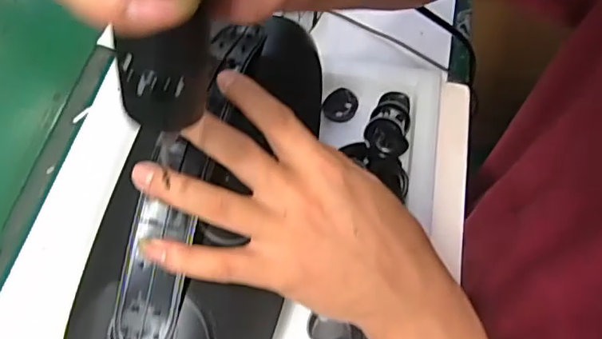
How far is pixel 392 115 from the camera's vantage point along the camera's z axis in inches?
19.09

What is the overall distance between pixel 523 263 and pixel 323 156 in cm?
15.6

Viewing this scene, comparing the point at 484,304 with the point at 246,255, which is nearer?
the point at 246,255

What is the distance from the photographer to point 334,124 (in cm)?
49.9

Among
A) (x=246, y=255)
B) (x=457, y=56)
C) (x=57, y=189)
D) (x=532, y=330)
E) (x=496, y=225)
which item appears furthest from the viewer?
(x=457, y=56)

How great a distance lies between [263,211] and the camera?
286mm

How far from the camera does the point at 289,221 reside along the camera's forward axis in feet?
0.941

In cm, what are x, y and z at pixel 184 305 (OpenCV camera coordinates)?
(-6.4, 7.5, 29.6)

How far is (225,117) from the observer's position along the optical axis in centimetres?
32.8

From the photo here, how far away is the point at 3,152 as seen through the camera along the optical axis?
22.16 inches

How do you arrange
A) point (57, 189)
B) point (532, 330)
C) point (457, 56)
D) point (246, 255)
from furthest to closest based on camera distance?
point (457, 56)
point (57, 189)
point (532, 330)
point (246, 255)

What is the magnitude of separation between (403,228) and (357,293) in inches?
1.81

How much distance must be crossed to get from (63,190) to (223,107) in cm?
23.4

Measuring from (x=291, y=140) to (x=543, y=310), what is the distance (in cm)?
18.7

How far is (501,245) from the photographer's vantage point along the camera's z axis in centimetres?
37.3

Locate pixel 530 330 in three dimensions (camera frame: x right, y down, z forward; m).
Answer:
(0.146, 0.102, 0.339)

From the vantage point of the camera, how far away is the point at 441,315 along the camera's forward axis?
29.2cm

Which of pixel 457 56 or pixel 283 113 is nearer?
pixel 283 113

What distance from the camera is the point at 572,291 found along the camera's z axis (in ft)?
0.991

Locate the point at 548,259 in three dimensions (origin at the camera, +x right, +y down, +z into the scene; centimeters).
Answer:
(14.9, 5.4, 32.2)

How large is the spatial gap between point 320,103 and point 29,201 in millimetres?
279

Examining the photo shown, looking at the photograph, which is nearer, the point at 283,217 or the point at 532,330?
the point at 283,217

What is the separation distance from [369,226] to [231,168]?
82 mm
